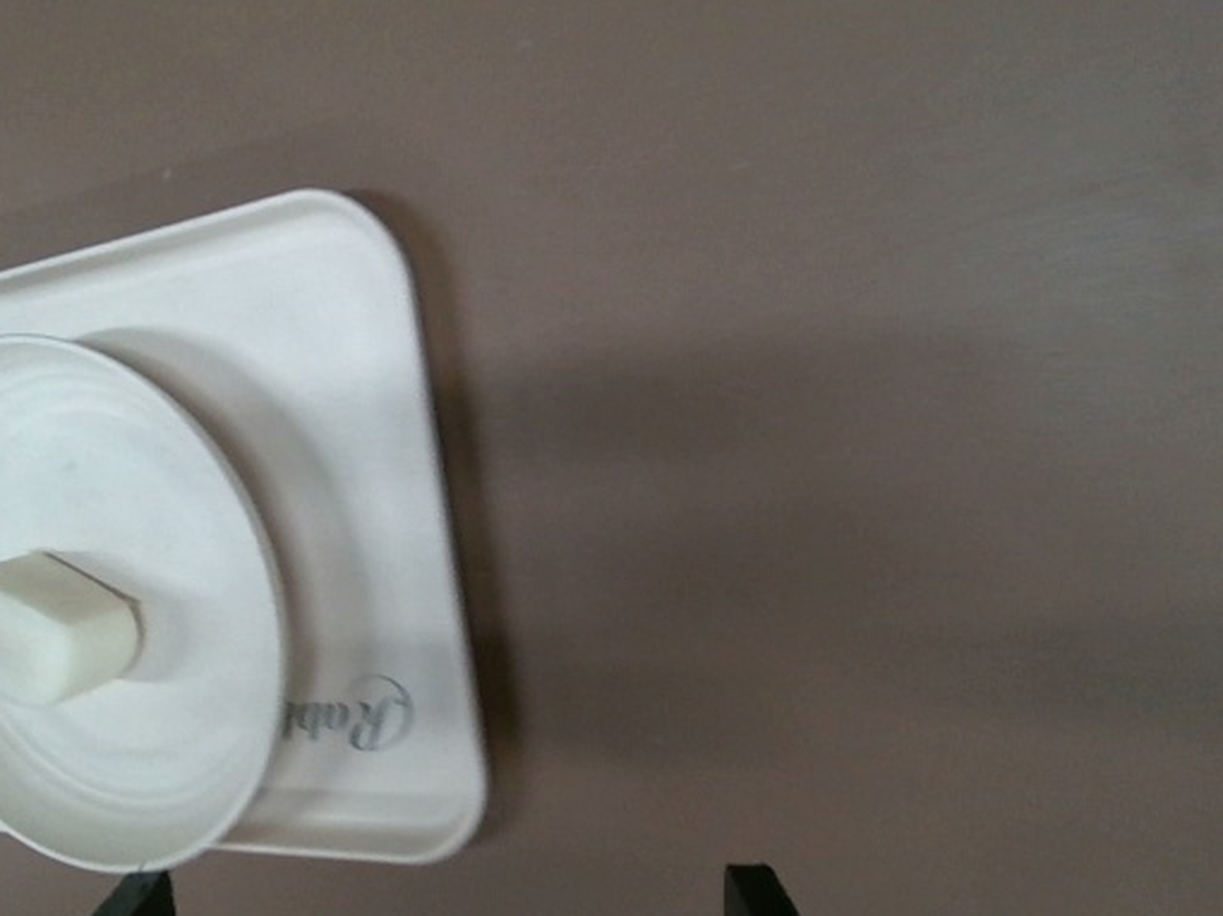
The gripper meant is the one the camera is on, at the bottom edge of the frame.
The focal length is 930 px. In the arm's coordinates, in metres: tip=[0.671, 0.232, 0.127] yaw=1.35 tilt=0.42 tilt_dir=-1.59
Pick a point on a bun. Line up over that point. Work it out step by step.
Bun: at (53, 631)
Spot straight below the gripper: (647, 660)
Gap right in the image ≈ -0.198 m
Gap up in the image ≈ 0.001 m
Image right, in the arm's axes = (cos(yaw), sin(yaw)) = (cos(1.35), sin(1.35)) = (0.219, 0.976)
Image up, in the arm's axes = (-sin(yaw), cos(yaw)) = (-0.976, 0.219)
Move = gap right × image right + gap up × image up = -0.198 × (0.219, 0.976) + 0.001 × (-0.976, 0.219) = (-0.044, -0.193) m
Goal = tip + move = (0.671, 0.232) + (-0.044, -0.193) = (0.627, 0.039) m
Length of the move = √((-0.044)² + (-0.193)²) = 0.198 m
Lined up already (within 0.02 m)? 0.198 ≥ 0.02, so no
